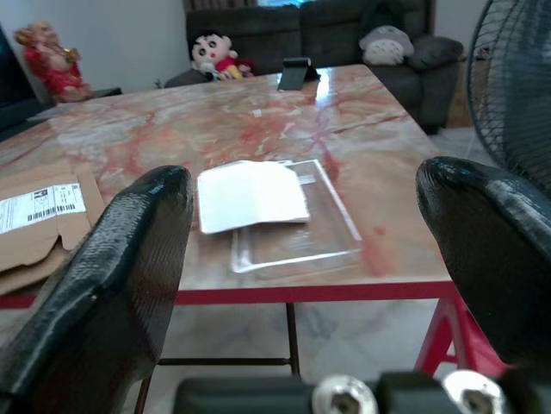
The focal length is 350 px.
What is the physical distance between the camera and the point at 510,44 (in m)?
0.362

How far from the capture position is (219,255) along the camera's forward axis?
1.033 ft

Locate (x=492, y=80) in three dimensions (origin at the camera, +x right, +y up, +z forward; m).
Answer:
(0.241, 0.137, 0.384)

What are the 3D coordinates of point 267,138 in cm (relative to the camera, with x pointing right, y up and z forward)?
(-0.9, 10.5, 55.7)

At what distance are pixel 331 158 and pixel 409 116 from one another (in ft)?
0.618

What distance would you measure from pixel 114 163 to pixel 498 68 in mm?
532

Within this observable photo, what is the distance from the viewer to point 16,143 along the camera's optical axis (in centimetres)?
75.7

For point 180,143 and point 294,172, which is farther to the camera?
point 180,143

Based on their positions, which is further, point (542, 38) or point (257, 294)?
point (542, 38)

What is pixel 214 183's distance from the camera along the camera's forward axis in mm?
364

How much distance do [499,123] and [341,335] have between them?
0.813m

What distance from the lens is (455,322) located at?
0.571 metres

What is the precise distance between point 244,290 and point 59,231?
0.742 feet

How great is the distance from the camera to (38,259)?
0.331 m

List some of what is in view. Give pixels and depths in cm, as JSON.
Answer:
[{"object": "plastic tray", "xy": [297, 234], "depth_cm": 32.6}, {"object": "white sheet", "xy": [250, 196], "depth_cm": 34.8}]

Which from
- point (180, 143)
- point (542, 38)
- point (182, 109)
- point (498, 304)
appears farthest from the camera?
point (182, 109)

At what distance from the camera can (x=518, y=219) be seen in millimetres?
62

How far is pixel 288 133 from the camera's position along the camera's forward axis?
1.848 feet
